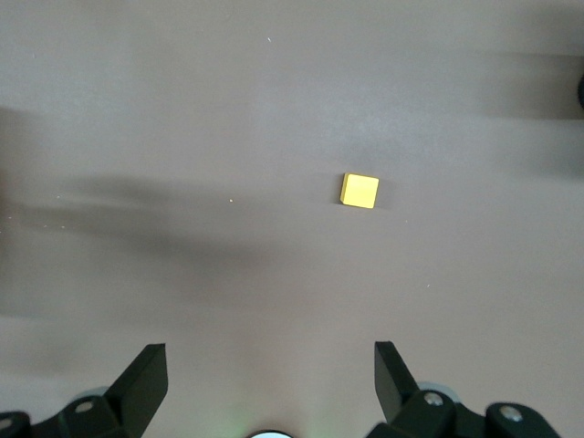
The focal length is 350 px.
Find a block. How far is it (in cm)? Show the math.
Location: (360, 191)
Edges: (341, 188), (376, 194)
Apparent size = √((376 − 341)² + (194 − 188)²) = 36 px
Real size ≈ 5.7 cm
Depth = focal length × real size / apparent size = 350 × 5.7 / 36 = 55.4 cm
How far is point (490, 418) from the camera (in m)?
0.10
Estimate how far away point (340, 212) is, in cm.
62.7
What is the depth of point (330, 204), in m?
0.62
